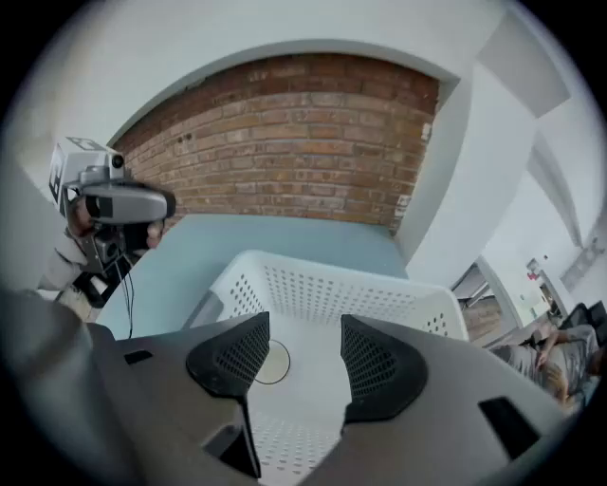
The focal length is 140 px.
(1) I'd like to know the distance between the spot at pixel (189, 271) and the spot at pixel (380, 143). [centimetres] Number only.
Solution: 89
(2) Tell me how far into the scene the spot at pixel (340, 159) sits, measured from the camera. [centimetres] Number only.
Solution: 52
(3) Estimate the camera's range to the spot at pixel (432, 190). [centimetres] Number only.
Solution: 41
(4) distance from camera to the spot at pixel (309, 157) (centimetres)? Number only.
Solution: 53
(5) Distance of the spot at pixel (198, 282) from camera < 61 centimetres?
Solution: yes
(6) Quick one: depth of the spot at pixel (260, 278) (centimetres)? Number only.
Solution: 26
